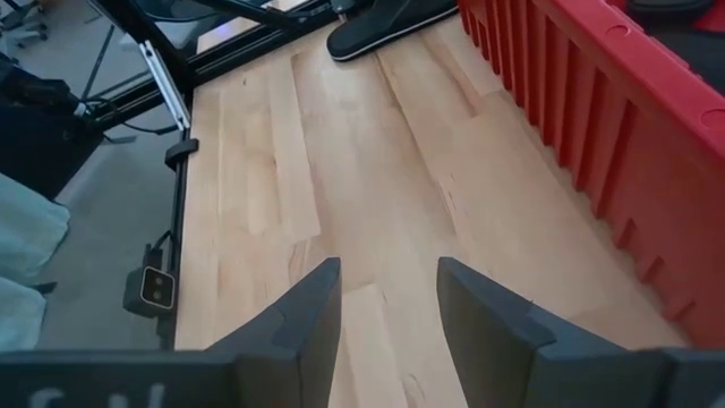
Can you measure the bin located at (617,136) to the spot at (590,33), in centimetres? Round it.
Approx. 7 cm.
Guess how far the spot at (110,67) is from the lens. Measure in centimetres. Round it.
Approx. 300 cm.
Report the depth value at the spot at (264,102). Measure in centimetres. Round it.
Approx. 59 cm.
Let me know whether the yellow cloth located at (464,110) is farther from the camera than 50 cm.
Not in view.
